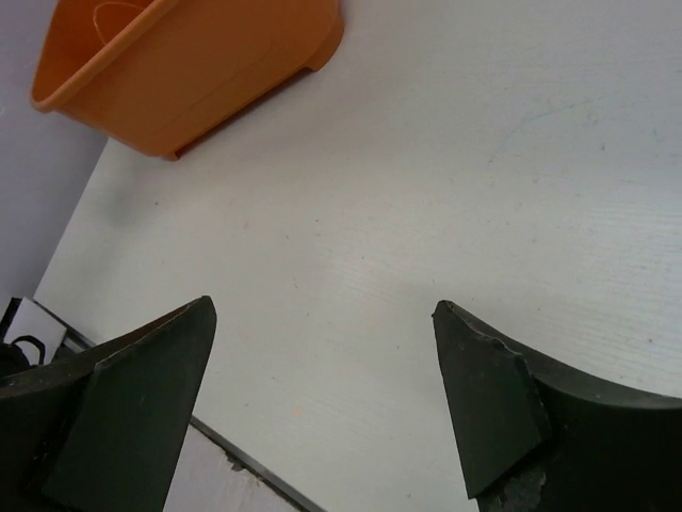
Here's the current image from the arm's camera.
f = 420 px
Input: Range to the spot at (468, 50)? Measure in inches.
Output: Around 14.7 inches.
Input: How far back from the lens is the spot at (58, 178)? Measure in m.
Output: 0.742 meters.
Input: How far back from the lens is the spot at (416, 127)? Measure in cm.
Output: Looks like 38.0 centimeters.
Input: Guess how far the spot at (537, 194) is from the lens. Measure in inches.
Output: About 11.8 inches from the camera.
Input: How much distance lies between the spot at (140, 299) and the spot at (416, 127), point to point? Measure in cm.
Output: Straight line: 40.7 centimeters.
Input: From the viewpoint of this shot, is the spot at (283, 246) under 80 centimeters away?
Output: yes
